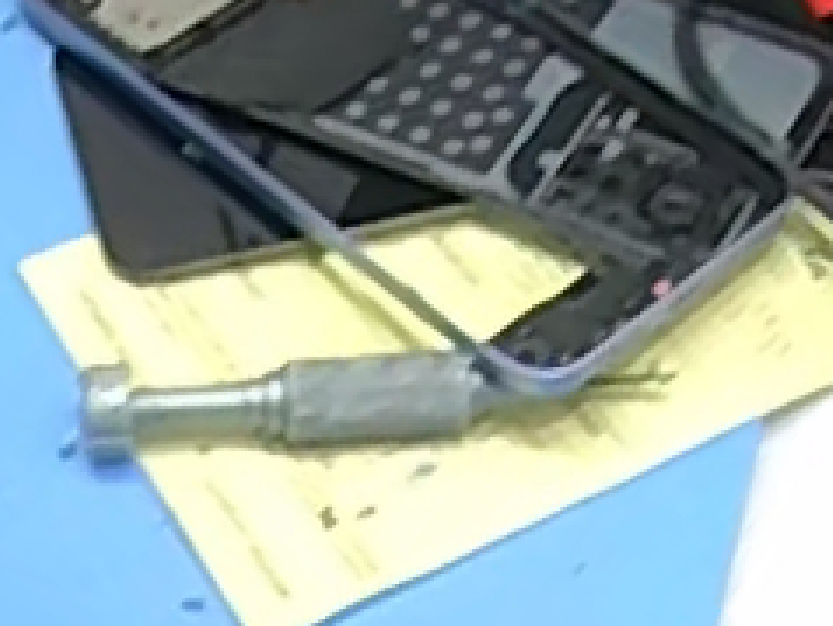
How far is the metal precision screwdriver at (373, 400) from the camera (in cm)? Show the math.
Opposite edges: (79, 407), (667, 377)
Physical span across the line of sight ≈ 11.3 cm
Span in pixels = √((667 - 79)² + (407 - 377)²) = 589 px
Focal length ≈ 2010 px
Depth = focal length × physical span / span in pixels = 2010 × 11.3 / 589 = 38.6 cm
